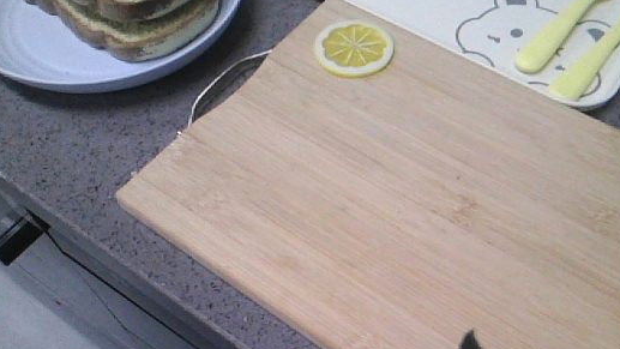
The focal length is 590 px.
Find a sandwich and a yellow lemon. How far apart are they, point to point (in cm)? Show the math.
Sandwich: pixel (139, 14), depth ≈ 42.6 cm
Yellow lemon: pixel (351, 48), depth ≈ 43.6 cm
Gap in the image plane ≈ 15.4 cm
Depth gap = 43.6 − 42.6 = 1.0 cm
Distance = √(gap in the image plane² + depth gap²) = √(15.4² + 1.0²) = 15.4 cm
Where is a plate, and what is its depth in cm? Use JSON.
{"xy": [24, 42], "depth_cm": 46.7}
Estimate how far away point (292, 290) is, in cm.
34.4
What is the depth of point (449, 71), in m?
0.43
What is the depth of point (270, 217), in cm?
36.9
